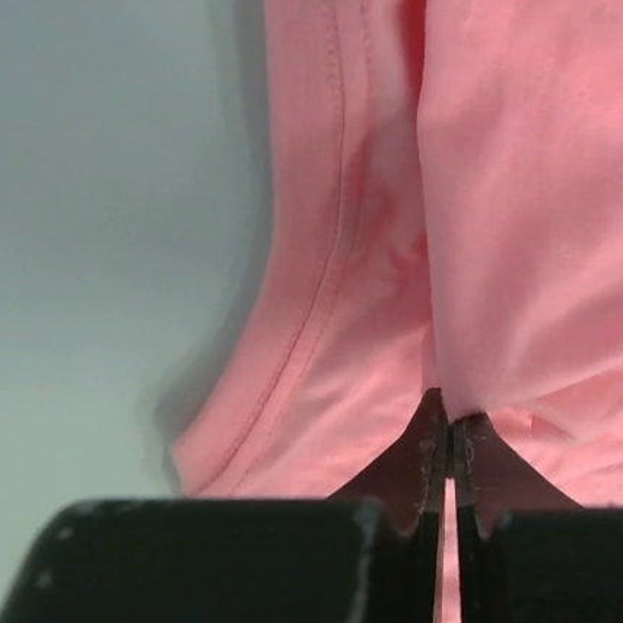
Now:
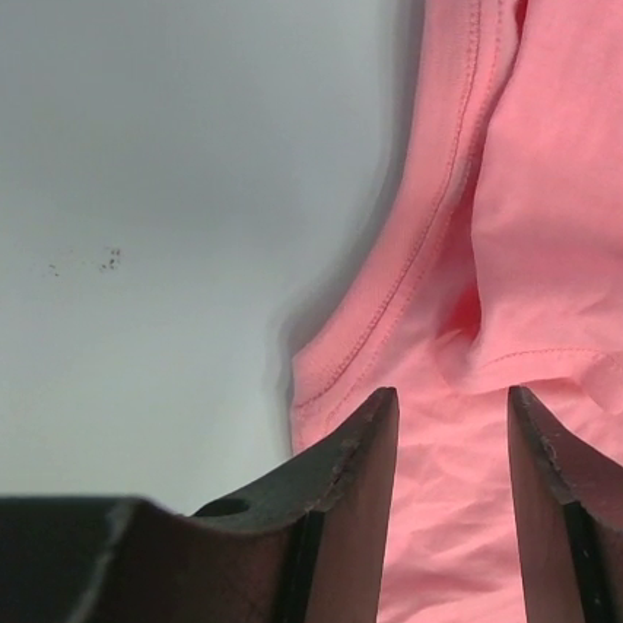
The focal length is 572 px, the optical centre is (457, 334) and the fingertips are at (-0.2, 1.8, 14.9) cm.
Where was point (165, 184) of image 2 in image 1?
out of view
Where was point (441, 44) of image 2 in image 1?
[292, 70]
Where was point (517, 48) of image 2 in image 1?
[418, 54]
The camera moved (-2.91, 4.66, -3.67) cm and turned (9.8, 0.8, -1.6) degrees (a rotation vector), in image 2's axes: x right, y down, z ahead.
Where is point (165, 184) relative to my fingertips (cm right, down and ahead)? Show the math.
Match in image 1: out of view, so can't triangulate
Estimated depth ~ 15.5 cm
Right of the camera = (x - centre x) * depth / focal length = (165 - 457) * 15.5 / 572 = -7.9 cm
Down from the camera = (y - centre y) * depth / focal length = (184 - 334) * 15.5 / 572 = -4.1 cm
From the fingertips = (right, down, depth) - fingertips = (-7.9, -4.1, 15.5) - (-0.2, 1.8, 14.9) = (-7.7, -5.9, 0.6) cm
Would closing now pinch that exact spot? no
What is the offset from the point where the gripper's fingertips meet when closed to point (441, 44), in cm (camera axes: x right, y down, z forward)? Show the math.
Match in image 1: (292, 70)
Lens distortion: small
Corrected for the turn = (292, 70) rotated by (-9.8, -0.8, 1.6) degrees = (299, 176)
Disparity in x = 299 - 441 = -142 px
Pixels from centre = 299 - 457 = -158 px
Depth = (focal length * move right - pixels from centre * move ahead) / disparity = (572 * (-2.91) - (-158) * (-3.67)) / (-142) = (-1664.52 - 579.86) / (-142) = -2244.38 / (-142) = 15.8 cm
Right of the camera = (x - centre x) * depth / focal length = (441 - 457) * 15.8 / 572 = -0.4 cm
Down from the camera = (y - centre y) * depth / focal length = (44 - 334) * 15.8 / 572 = -8.0 cm
From the fingertips = (right, down, depth) - fingertips = (-0.4, -8.0, 15.8) - (-0.2, 1.8, 14.9) = (-0.2, -9.8, 0.9) cm
Would closing now pinch that exact spot? no
